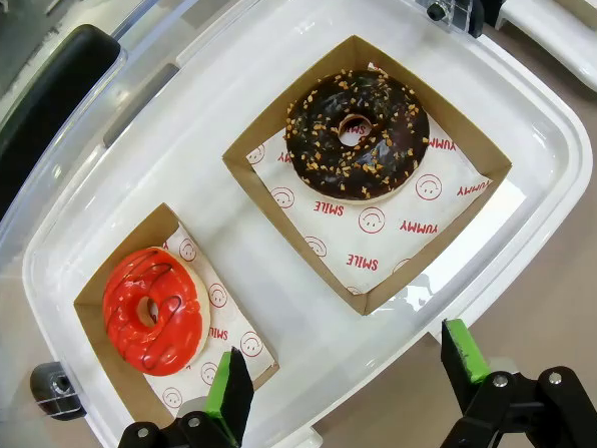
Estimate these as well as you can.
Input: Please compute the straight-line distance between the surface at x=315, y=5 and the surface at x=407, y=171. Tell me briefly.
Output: About 17.5 cm.
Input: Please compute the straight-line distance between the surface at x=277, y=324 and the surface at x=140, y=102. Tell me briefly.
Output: About 22.0 cm.
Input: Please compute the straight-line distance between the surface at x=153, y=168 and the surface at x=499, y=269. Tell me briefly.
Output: About 27.6 cm.
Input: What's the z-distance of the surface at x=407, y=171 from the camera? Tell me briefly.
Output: Around 21.4 cm.
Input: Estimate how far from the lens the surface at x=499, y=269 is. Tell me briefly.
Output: It's about 20.1 cm away.
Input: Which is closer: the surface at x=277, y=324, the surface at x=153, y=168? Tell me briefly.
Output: Should be the surface at x=277, y=324.
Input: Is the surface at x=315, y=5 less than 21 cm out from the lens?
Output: no
